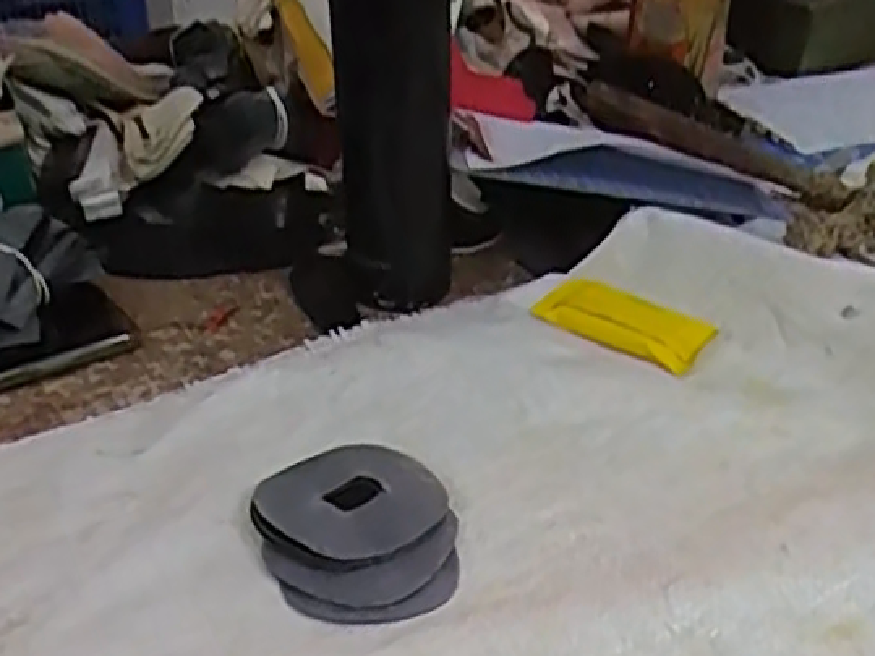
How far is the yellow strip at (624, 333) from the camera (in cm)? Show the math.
Edge pixels: (549, 291), (700, 352)
Actual span ≈ 9.4 cm
Apparent span = √((700 − 549)² + (352 − 291)²) = 163 px
Focal length ≈ 1000 px
Distance from the camera = focal length × actual span / apparent span = 1000 × 9.4 / 163 = 57.7 cm
